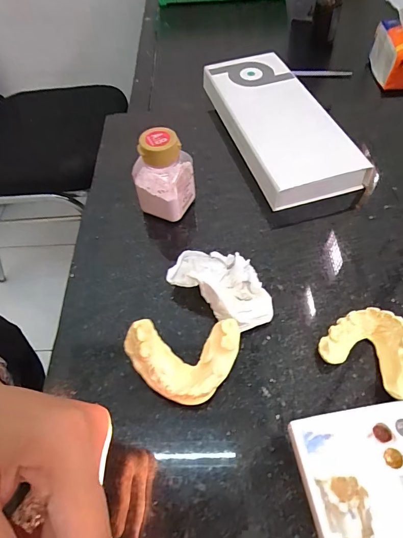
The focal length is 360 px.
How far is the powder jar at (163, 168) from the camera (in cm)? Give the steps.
Endpoints: (159, 126), (168, 221)
Actual size: about 8.0 cm
Size in pixels = sqrt((168 - 159)^2 + (221 - 126)^2) = 95 px
Depth = focal length * actual size / size in pixels = 360 * 8.0 / 95 = 30.3 cm
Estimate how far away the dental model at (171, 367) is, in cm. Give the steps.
Endpoints: (123, 347), (239, 347)
Actual size: about 7.5 cm
Size in pixels = 239 - 123 = 116 px
Depth = focal length * actual size / size in pixels = 360 * 7.5 / 116 = 23.3 cm
